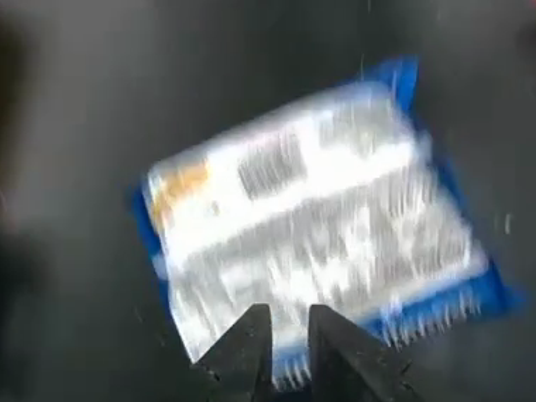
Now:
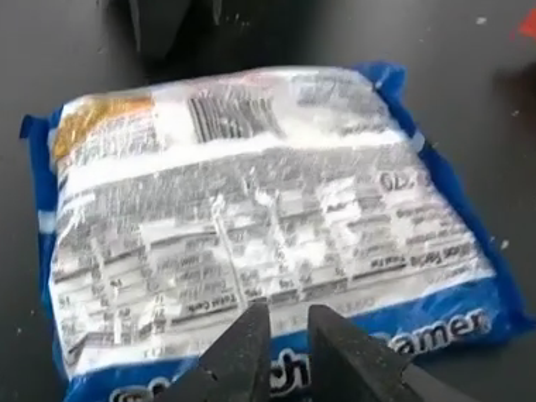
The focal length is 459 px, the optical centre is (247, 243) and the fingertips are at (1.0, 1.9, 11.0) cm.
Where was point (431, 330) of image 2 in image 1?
[433, 322]
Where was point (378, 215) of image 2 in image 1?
[389, 236]
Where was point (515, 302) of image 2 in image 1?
[501, 292]
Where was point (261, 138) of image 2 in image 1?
[295, 187]
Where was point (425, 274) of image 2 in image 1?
[428, 278]
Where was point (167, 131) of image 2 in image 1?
[224, 196]
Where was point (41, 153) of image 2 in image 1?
[144, 217]
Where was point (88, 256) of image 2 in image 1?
[195, 303]
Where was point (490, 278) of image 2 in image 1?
[481, 274]
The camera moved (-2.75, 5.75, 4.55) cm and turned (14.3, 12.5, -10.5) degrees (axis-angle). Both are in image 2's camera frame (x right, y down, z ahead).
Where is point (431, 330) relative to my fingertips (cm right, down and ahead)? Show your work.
Match in image 1: (433, 322)
Lens distortion: small
Without the rotation = (433, 322) rotated by (-14.3, -12.5, 10.5) degrees = (307, 464)
Parallax in y = 464 - 330 = 134 px
Pixels from centre = 464 - 243 = 221 px
Depth = (focal length × move down - pixels from centre × move ahead) / parallax = (459 × 5.75 - 221 × 4.55) / 134 = (2639.25 - 1005.55) / 134 = 1633.7 / 134 = 12.2 cm
Right of the camera = (x - centre x) × depth / focal length = (431 - 247) × 12.2 / 459 = 4.9 cm
Down from the camera = (y - centre y) × depth / focal length = (330 - 243) × 12.2 / 459 = 2.3 cm
From the fingertips = (right, down, depth) - fingertips = (4.9, 2.3, 12.2) - (1.0, 1.9, 11.0) = (3.9, 0.4, 1.2) cm
Between the fingers? maybe
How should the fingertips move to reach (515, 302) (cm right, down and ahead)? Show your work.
Match in image 1: (501, 292)
Lens distortion: small
Without the rotation = (501, 292) rotated by (-14.3, -12.5, 10.5) degrees = (372, 440)
Parallax in x = 372 - 515 = -143 px
Pixels from centre = 372 - 247 = 125 px
Depth = (focal length × move right - pixels from centre × move ahead) / parallax = (459 × (-2.75) - 125 × 4.55) / (-143) = (-1262.25 - 568.75) / (-143) = -1831 / (-143) = 12.8 cm
Right of the camera = (x - centre x) × depth / focal length = (515 - 247) × 12.8 / 459 = 7.5 cm
Down from the camera = (y - centre y) × depth / focal length = (302 - 243) × 12.8 / 459 = 1.6 cm
From the fingertips = (right, down, depth) - fingertips = (7.5, 1.6, 12.8) - (1.0, 1.9, 11.0) = (6.5, -0.3, 1.8) cm
Between the fingers? no
